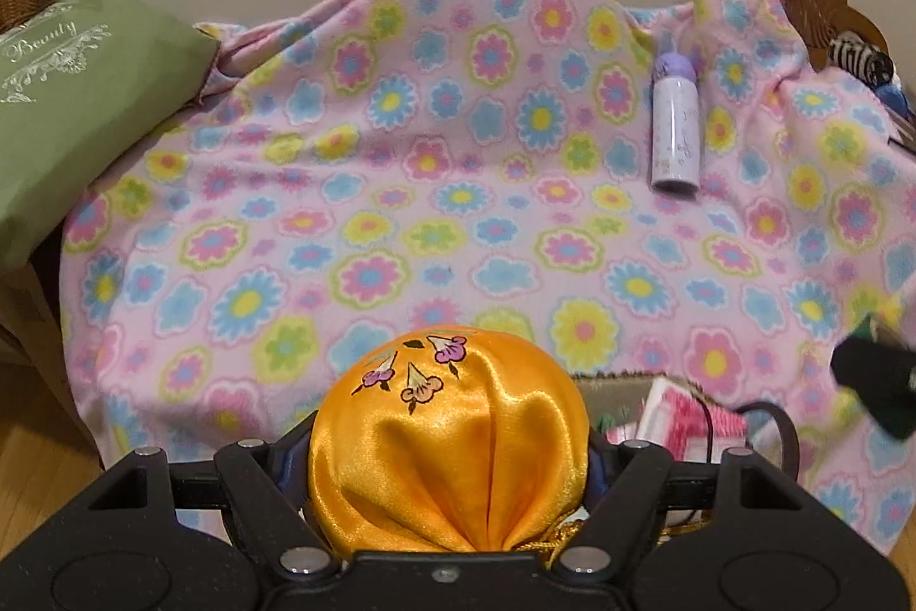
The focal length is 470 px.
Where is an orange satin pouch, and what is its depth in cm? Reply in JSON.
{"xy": [449, 441], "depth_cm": 10.1}
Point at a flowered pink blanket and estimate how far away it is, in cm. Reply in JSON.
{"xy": [443, 180], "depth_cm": 55.1}
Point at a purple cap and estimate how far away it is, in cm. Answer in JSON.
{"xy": [674, 66], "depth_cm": 51.1}
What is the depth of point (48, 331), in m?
0.46
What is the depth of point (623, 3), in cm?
52.3
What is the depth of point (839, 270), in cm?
33.7
